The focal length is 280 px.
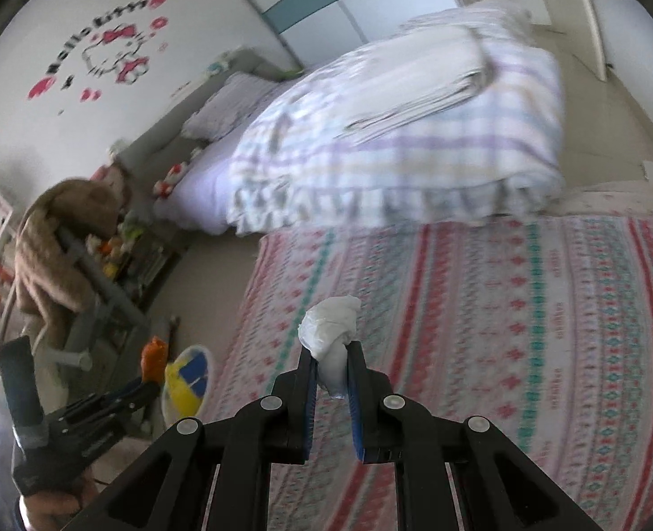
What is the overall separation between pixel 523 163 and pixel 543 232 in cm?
12.4

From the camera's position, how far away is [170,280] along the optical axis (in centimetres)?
158.1

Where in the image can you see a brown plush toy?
(38, 252)

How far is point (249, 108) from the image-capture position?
1530 mm

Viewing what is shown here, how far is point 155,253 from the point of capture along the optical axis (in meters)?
1.614

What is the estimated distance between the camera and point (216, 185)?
0.836 m

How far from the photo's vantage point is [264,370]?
36.2 cm

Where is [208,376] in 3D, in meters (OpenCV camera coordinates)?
(-0.204, 0.189, 0.416)

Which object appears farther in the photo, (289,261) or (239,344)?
(289,261)

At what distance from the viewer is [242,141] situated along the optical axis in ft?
1.835

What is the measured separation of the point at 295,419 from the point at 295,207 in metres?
0.397

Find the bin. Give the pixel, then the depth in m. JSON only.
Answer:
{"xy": [192, 381], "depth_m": 0.454}

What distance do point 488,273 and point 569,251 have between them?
11.1 centimetres

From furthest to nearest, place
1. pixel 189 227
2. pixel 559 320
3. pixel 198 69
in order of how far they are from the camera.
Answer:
pixel 198 69 > pixel 189 227 > pixel 559 320

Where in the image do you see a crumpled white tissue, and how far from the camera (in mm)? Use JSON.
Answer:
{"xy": [330, 328], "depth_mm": 119}

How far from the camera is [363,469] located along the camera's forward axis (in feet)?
0.717

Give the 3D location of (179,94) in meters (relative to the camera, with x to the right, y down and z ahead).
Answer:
(-1.121, -1.317, 1.580)

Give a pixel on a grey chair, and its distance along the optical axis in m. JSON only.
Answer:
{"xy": [98, 278], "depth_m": 0.890}

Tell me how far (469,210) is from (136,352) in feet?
4.698

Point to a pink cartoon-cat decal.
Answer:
(111, 50)

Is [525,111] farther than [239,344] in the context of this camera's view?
No

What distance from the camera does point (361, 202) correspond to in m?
0.354
